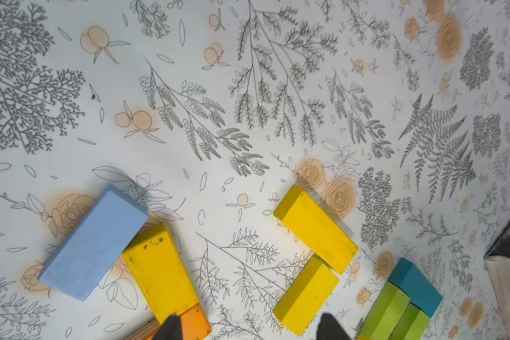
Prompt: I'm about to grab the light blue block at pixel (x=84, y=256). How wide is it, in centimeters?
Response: roughly 2.9 centimeters

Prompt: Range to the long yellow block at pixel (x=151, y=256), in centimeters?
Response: roughly 17.4 centimeters

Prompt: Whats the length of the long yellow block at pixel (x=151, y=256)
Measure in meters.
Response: roughly 0.062 meters

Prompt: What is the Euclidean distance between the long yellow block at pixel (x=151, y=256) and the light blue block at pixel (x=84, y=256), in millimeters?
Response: roughly 37 millimeters

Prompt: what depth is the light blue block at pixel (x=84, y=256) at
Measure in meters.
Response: roughly 0.157 meters

